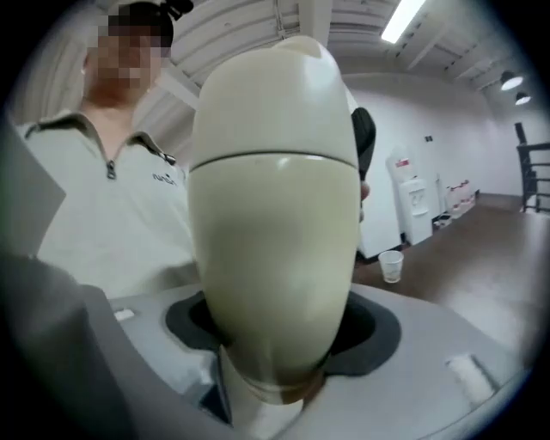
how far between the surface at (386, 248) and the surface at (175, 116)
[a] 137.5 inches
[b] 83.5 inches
a

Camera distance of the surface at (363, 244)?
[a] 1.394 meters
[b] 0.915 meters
a

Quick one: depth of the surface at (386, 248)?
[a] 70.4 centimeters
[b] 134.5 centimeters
b

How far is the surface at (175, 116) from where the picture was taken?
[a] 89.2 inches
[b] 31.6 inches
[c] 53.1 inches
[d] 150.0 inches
c

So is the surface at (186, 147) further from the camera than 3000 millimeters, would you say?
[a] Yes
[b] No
b

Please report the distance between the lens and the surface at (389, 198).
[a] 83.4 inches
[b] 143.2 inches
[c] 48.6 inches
c

